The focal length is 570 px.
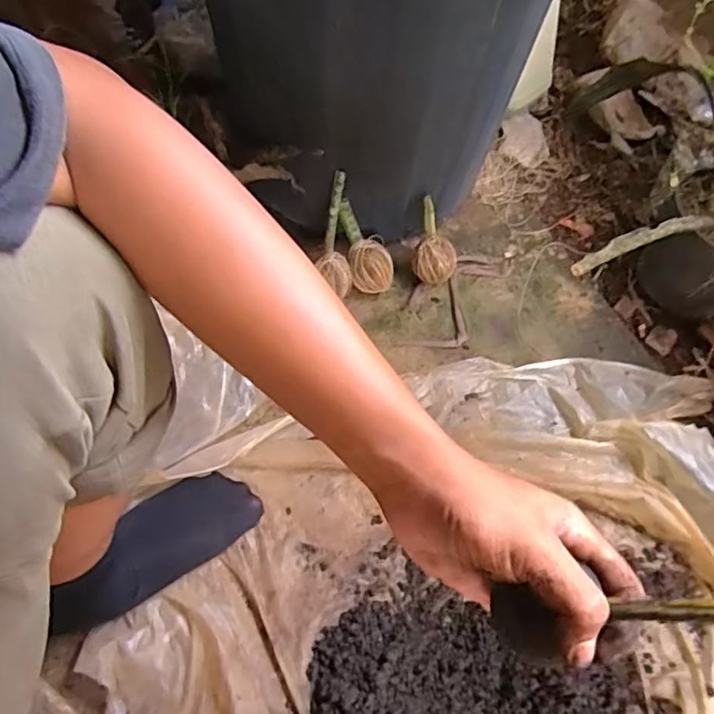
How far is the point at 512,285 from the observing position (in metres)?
0.840

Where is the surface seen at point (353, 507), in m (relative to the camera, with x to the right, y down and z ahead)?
(-0.004, 0.174, 0.659)

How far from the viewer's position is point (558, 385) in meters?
0.754

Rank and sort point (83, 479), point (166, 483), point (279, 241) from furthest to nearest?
point (166, 483)
point (83, 479)
point (279, 241)

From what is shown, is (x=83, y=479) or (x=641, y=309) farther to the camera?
(x=641, y=309)

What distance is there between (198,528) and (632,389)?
0.577 meters

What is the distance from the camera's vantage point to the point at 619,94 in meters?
1.036

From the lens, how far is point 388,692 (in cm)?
55.1

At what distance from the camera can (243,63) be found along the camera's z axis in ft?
2.897

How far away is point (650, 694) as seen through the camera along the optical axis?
0.584m

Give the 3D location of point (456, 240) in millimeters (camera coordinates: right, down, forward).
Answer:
(150, -175, 858)

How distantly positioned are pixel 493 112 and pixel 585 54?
623 millimetres

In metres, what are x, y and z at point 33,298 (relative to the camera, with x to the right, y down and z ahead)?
(-0.125, -0.023, 0.219)

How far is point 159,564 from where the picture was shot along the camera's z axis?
60.5 centimetres

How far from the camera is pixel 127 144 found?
0.242 meters

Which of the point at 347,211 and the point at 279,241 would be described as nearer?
the point at 279,241

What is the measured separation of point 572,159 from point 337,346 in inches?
36.84

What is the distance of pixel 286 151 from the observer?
2.266 feet

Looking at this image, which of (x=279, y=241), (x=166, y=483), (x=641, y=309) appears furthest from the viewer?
(x=641, y=309)

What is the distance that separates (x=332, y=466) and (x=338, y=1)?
55.4 centimetres

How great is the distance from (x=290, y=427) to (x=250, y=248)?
0.451 meters

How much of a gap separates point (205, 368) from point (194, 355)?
2.1 centimetres

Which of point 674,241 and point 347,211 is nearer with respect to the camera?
point 347,211
